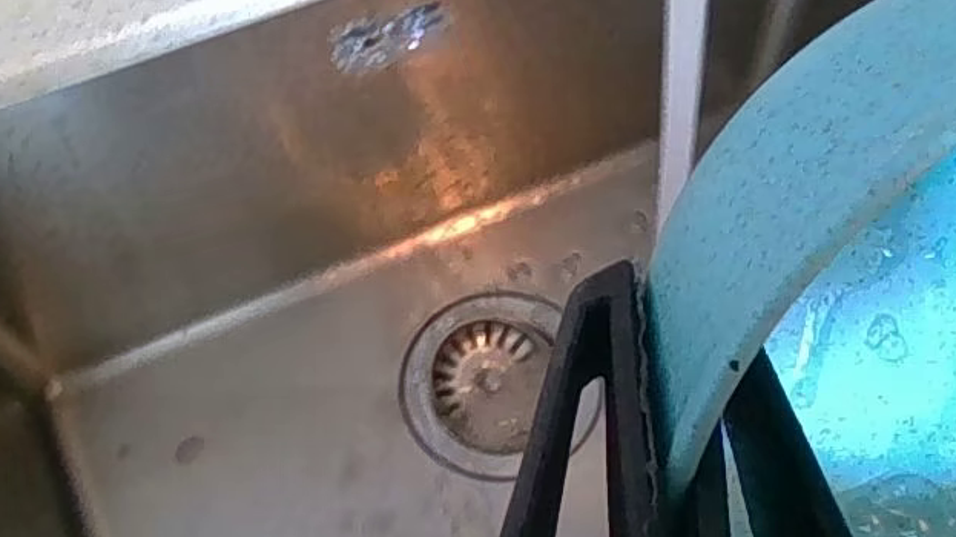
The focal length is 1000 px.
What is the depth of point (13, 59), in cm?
41.0
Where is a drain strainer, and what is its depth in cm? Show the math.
Position in the image: (482, 344)
Endpoints: (448, 464), (495, 293)
Apparent span = sqrt((495 - 448)^2 + (464 - 293)^2) = 177 px
True span ≈ 10.7 cm
Depth = focal length * true span / apparent span = 1000 * 10.7 / 177 = 60.5 cm
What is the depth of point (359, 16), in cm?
44.8
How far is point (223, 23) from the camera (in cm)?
42.2
